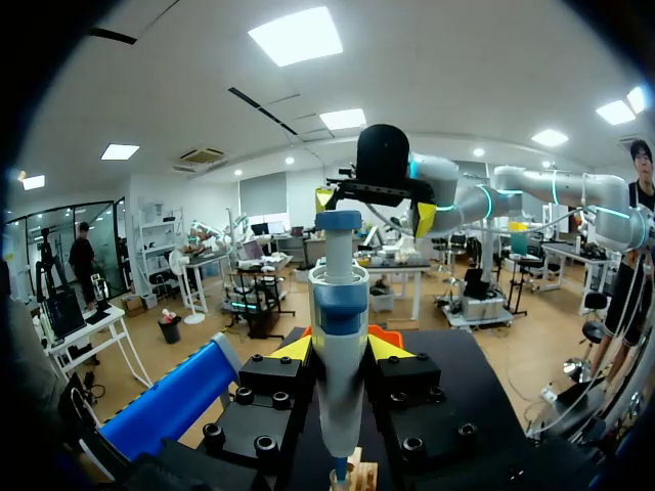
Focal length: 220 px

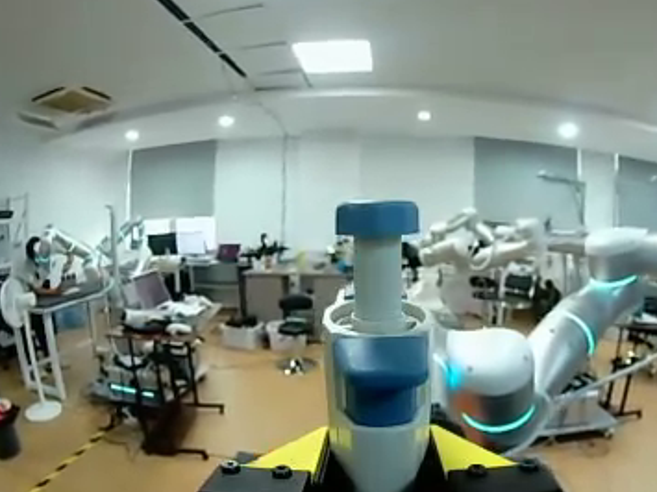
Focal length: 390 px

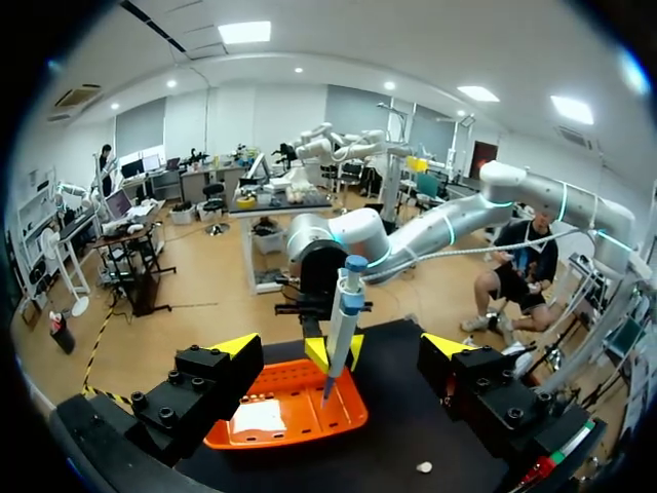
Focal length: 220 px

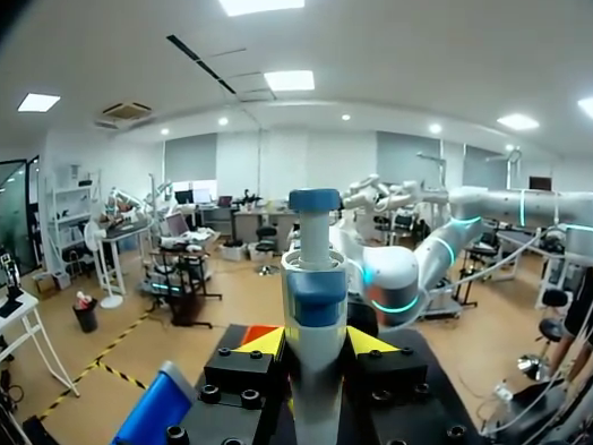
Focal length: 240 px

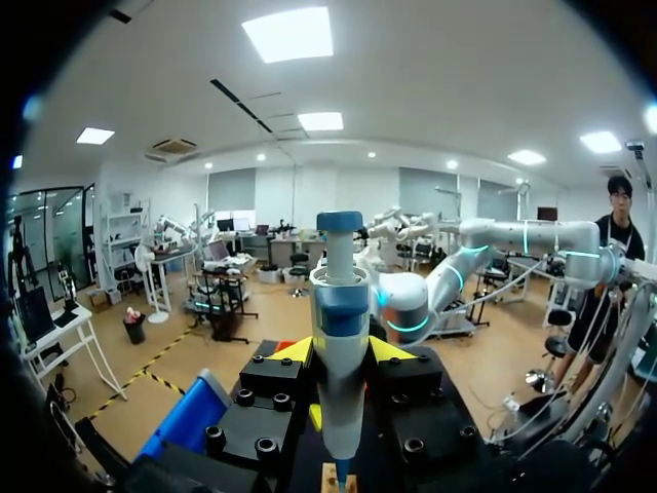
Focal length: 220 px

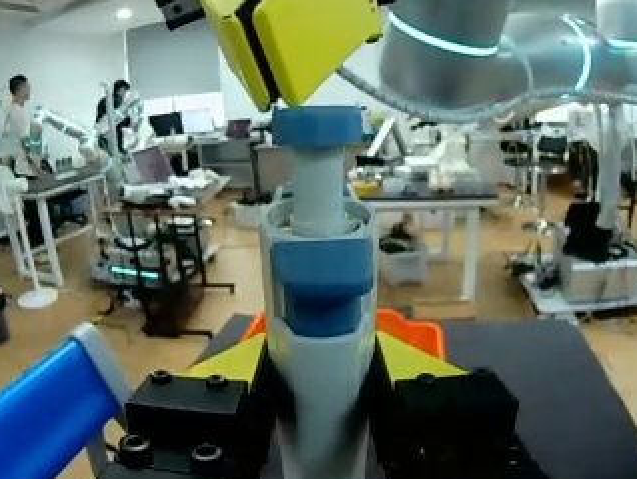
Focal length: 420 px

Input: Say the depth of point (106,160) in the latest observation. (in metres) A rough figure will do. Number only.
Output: 2.6
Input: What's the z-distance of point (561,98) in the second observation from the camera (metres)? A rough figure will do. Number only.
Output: 3.3
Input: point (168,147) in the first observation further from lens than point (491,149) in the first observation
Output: no
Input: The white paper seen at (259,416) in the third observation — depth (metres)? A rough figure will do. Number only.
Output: 0.3
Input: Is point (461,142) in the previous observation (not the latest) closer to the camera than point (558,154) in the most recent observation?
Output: yes
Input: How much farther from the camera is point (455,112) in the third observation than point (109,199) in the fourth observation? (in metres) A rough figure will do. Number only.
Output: 2.0
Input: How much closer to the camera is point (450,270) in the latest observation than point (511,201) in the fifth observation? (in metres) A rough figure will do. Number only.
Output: 2.1
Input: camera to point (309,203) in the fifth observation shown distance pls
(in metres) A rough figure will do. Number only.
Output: 5.2
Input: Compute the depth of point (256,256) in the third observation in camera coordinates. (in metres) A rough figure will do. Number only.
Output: 2.2
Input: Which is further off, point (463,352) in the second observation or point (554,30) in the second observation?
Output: point (554,30) in the second observation
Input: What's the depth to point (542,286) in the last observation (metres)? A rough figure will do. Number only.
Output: 2.2
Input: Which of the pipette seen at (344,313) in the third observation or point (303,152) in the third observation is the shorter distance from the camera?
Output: pipette seen at (344,313) in the third observation
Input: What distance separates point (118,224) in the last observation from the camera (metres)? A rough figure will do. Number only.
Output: 2.8
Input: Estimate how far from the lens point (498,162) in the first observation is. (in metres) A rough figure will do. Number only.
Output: 4.0
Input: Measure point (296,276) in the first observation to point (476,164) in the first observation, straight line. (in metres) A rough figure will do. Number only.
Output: 5.2
